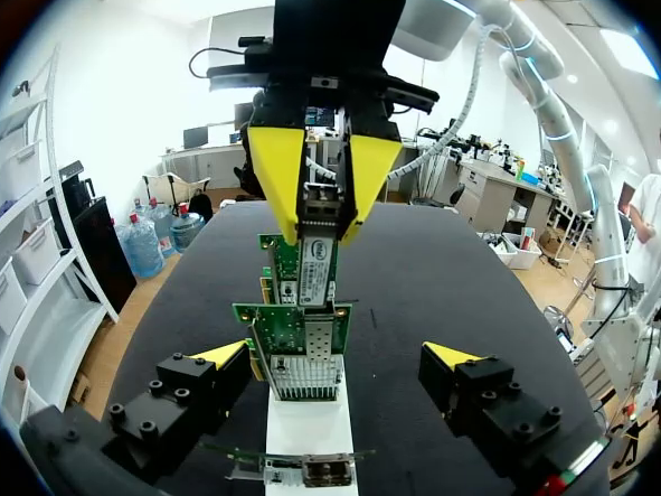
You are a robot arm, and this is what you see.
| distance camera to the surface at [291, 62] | 11.3 centimeters |
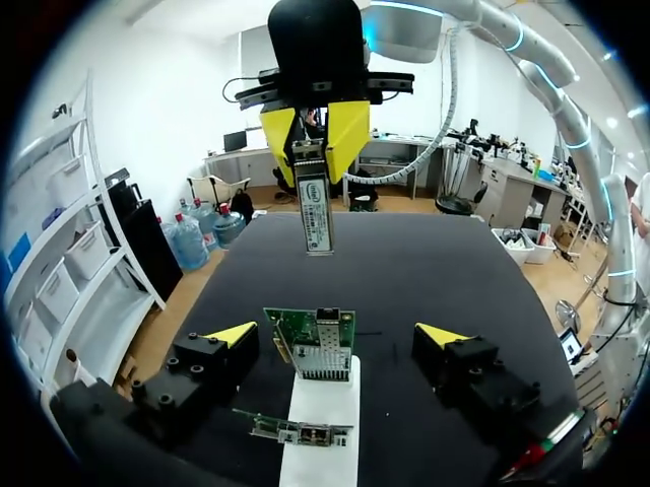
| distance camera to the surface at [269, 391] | 21.5 centimeters |
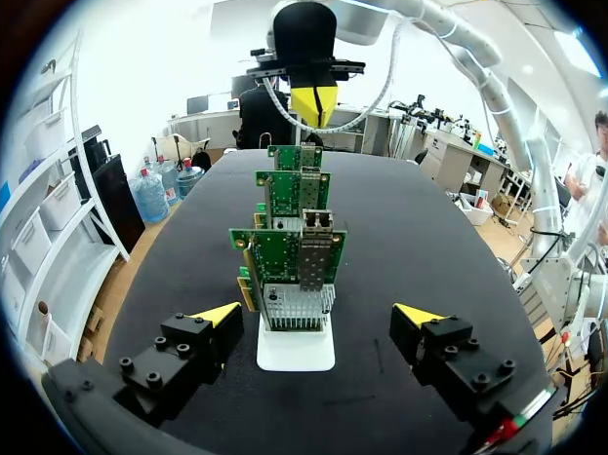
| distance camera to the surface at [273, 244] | 11.5 centimeters |
